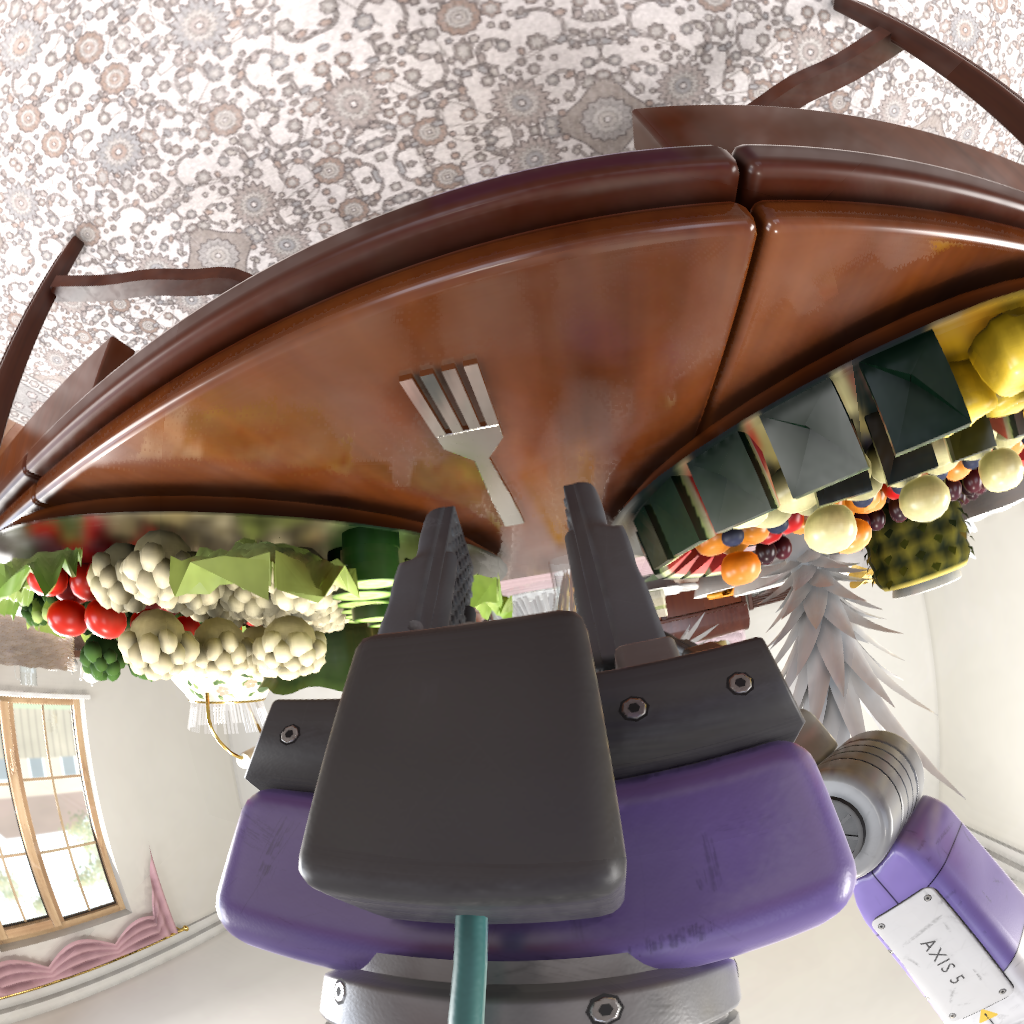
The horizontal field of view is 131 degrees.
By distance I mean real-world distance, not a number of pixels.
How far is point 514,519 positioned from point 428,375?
0.485 feet

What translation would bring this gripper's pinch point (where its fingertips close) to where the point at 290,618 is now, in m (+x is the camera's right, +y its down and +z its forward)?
(-0.127, 0.055, 0.070)

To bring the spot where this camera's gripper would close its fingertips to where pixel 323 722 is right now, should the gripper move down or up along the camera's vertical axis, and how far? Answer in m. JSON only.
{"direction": "down", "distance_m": 0.033}

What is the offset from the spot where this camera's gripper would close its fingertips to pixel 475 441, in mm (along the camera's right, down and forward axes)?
(-14, -30, -3)

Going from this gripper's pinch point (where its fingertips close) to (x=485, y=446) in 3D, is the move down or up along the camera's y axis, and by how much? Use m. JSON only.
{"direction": "up", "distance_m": 0.029}

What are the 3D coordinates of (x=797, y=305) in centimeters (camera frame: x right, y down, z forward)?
(8.1, -5.9, 10.0)

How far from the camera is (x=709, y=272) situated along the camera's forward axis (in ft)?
0.29

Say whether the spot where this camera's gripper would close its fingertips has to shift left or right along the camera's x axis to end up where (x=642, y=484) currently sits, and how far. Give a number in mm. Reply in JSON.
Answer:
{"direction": "right", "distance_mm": 68}

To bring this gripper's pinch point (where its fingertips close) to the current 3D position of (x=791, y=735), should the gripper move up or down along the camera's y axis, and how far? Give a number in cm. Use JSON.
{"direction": "down", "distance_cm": 2.8}

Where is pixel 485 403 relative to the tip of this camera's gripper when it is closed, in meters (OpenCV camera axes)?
(-0.009, -0.039, -0.026)

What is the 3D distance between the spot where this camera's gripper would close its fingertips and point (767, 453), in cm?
13.6

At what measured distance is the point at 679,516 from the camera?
0.21 m

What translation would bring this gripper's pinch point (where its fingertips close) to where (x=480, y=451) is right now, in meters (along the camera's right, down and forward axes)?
(-0.013, -0.028, 0.005)

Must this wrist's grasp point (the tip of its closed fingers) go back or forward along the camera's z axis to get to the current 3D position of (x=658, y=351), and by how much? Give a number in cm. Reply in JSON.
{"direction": "back", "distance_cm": 3.8}

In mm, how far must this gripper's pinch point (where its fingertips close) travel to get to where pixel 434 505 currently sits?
74

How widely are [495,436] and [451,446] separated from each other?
0.053 feet

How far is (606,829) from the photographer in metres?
0.03

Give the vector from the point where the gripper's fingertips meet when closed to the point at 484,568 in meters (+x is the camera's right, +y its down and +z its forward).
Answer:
(-0.024, 0.041, 0.207)

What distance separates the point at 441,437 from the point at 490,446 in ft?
0.07

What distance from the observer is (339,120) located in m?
0.52
